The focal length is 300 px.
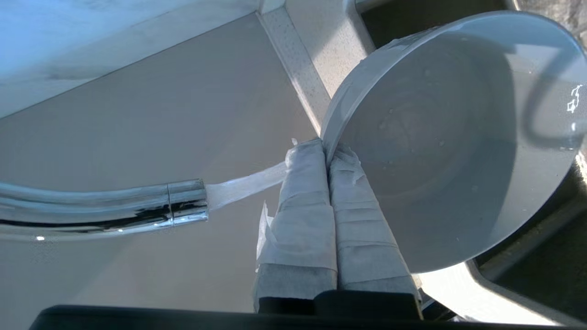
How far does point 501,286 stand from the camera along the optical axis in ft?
1.209

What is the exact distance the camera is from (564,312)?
0.307 metres

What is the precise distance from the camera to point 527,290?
0.349m

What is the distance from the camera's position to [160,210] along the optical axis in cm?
14.8

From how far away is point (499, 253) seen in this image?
15.92 inches

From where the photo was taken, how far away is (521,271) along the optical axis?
14.77 inches
